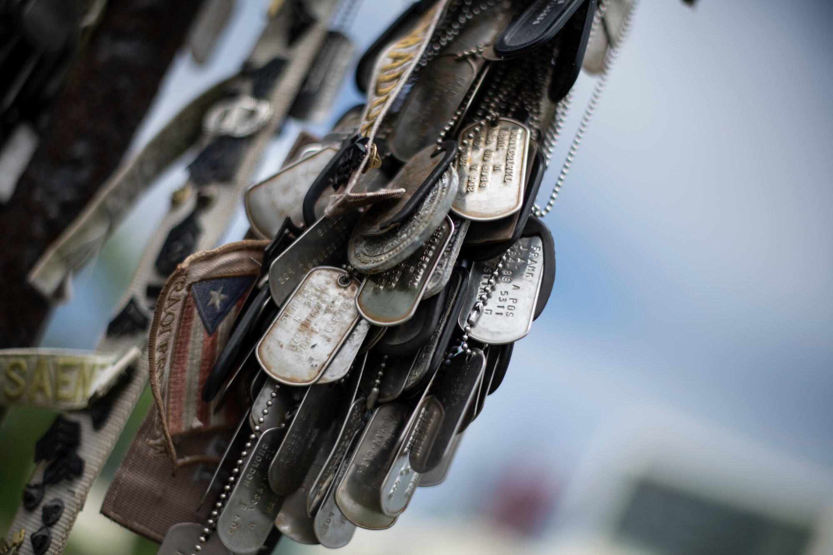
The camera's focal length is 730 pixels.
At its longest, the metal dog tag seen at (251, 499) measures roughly 2.0 in.
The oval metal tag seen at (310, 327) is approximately 1.0 in in width.
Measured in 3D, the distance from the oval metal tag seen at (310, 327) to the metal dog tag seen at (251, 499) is 2.8 in.
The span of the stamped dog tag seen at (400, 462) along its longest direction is 1.9 in.
